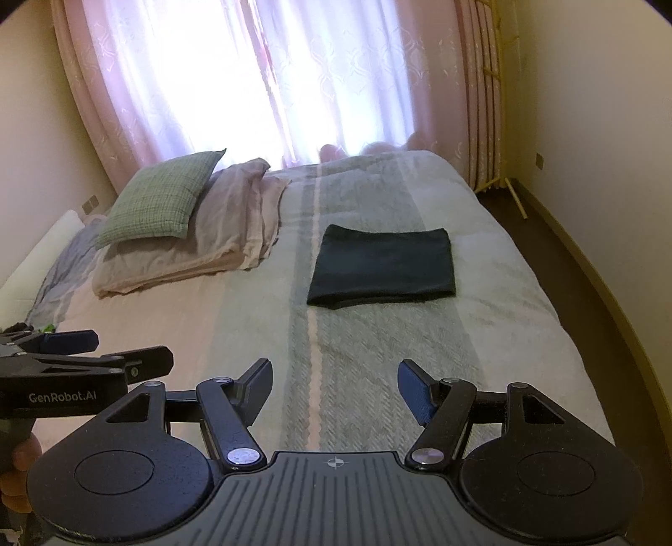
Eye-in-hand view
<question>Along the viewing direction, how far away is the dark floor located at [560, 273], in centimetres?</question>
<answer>around 133.4cm</answer>
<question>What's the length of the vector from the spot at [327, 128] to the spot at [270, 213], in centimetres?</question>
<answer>around 105.3cm</answer>
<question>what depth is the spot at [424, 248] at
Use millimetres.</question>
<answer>around 715mm</answer>
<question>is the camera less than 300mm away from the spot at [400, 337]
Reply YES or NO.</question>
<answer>NO</answer>
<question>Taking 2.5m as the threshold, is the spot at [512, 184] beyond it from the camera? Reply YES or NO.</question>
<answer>NO</answer>
